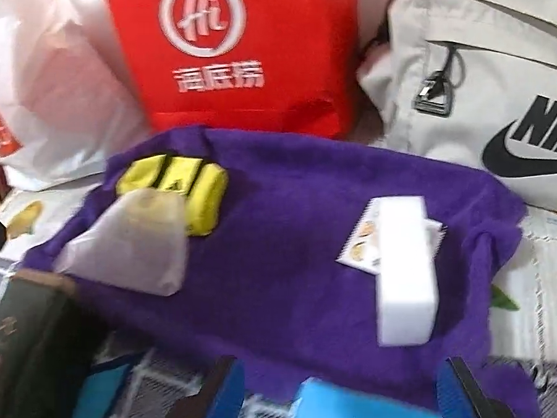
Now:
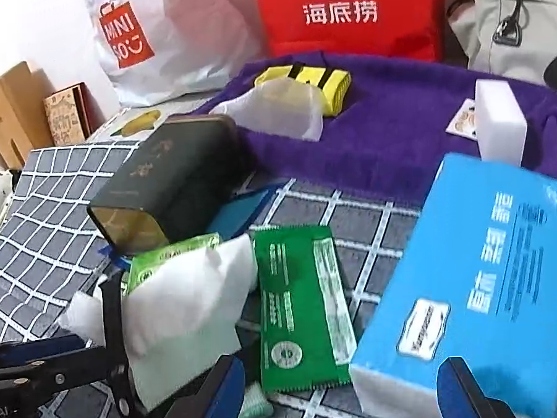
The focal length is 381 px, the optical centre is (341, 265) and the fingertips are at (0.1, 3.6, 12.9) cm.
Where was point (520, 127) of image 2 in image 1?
[425, 305]
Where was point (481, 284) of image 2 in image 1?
out of view
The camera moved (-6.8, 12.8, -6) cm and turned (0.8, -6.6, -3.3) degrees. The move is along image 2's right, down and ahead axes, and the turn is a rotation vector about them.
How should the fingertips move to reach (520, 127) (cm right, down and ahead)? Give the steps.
Match in image 1: (425, 305)
Lens distortion: too large to triangulate
Estimated depth ~ 24.5 cm
Right of the camera ~ 13.2 cm
Down from the camera ~ -10.2 cm
Offset = (right, down, depth) - fingertips = (13.2, -10.2, 24.5) - (0.1, 3.6, 12.9) = (13.1, -13.8, 11.6) cm
Is that point where the fingertips would close? no
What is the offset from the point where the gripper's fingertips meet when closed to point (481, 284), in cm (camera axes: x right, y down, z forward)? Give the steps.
Match in image 1: out of view, so can't triangulate
Estimated depth ~ 15.9 cm
Right of the camera ~ 6.1 cm
Down from the camera ~ 0.8 cm
Offset = (right, down, depth) - fingertips = (6.1, 0.8, 15.9) - (0.1, 3.6, 12.9) = (6.0, -2.8, 3.0) cm
Is that point where the fingertips would close? no
